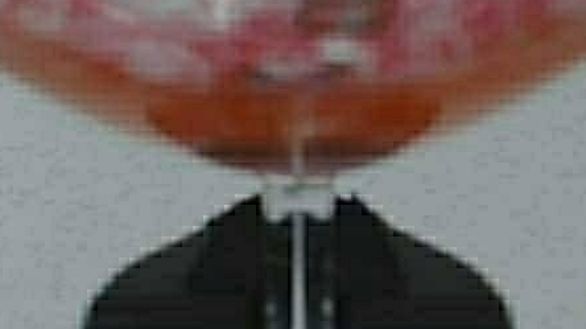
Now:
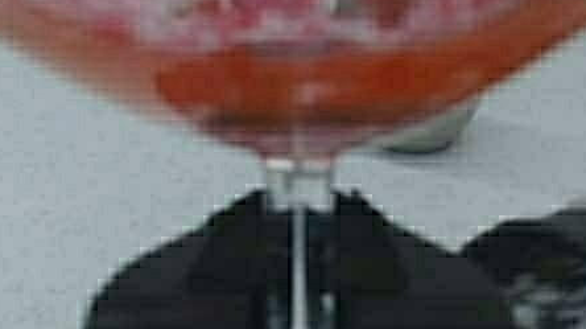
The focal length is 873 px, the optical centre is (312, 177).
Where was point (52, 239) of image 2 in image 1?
[14, 94]
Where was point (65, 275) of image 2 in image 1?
[30, 123]
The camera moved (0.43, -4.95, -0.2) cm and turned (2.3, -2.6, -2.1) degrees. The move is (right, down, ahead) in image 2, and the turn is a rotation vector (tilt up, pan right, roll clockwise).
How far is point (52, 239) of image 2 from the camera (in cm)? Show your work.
Same point in image 1: (14, 94)
Lens distortion: small
Corrected for the turn = (14, 94) rotated by (-2.3, 2.6, 2.1) degrees = (61, 120)
Disparity in y = 120 − 239 = -119 px
Pixels from centre = 120 − 177 = -57 px
Depth = (focal length × move down − pixels from centre × move ahead) ÷ disparity = (873 × (-4.95) − (-57) × (-0.2)) ÷ (-119) = (-4321.35 − 11.4) ÷ (-119) = -4332.75 ÷ (-119) = 36.4 cm
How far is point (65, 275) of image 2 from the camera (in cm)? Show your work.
Same point in image 1: (30, 123)
Lens distortion: small
Corrected for the turn = (30, 123) rotated by (-2.3, 2.6, 2.1) degrees = (75, 149)
Disparity in y = 149 − 275 = -126 px
Pixels from centre = 149 − 177 = -28 px
Depth = (focal length × move down − pixels from centre × move ahead) ÷ disparity = (873 × (-4.95) − (-28) × (-0.2)) ÷ (-126) = (-4321.35 − 5.6) ÷ (-126) = -4326.95 ÷ (-126) = 34.3 cm
